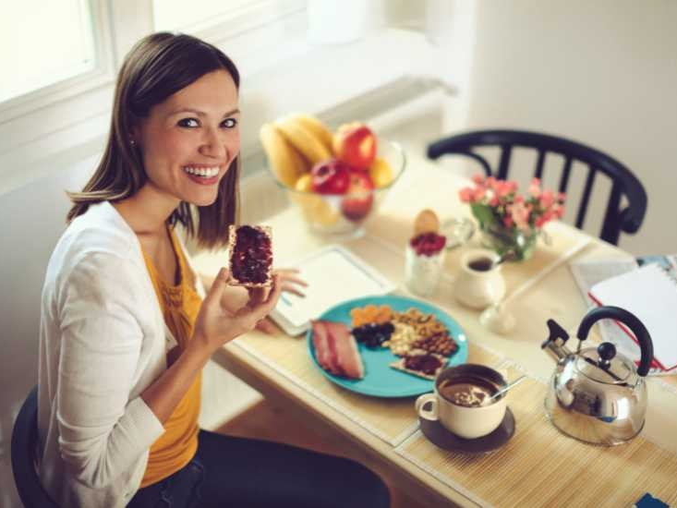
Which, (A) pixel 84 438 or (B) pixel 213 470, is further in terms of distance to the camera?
(B) pixel 213 470

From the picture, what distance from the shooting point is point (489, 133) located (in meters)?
2.30

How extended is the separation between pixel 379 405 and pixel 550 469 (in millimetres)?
312

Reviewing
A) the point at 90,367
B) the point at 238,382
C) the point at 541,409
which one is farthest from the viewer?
the point at 238,382

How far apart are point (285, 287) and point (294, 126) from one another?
41 centimetres

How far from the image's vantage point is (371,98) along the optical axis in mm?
2518

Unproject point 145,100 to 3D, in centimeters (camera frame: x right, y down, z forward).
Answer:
(-30, -24, 138)

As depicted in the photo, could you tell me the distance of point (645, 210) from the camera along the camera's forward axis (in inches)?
80.7

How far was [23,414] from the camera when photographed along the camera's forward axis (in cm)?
148

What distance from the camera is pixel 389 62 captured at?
2.53 m

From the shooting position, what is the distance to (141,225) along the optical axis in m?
1.52

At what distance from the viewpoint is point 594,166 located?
2217mm

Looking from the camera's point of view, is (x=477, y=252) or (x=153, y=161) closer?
(x=153, y=161)

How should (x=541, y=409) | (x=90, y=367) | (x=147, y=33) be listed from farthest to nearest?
(x=147, y=33) → (x=541, y=409) → (x=90, y=367)

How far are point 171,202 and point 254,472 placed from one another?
1.78 ft

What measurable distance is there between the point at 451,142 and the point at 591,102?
0.55 m

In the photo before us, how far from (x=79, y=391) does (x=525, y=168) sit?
1907 millimetres

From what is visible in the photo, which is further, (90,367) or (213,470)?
(213,470)

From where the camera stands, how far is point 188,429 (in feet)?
5.37

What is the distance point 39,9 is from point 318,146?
2.12 feet

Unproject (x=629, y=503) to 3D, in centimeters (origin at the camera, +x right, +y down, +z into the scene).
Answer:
(45, 39, 138)

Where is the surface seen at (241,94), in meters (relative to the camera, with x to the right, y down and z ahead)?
(-0.23, -0.38, 2.12)

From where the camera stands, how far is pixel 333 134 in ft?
6.96
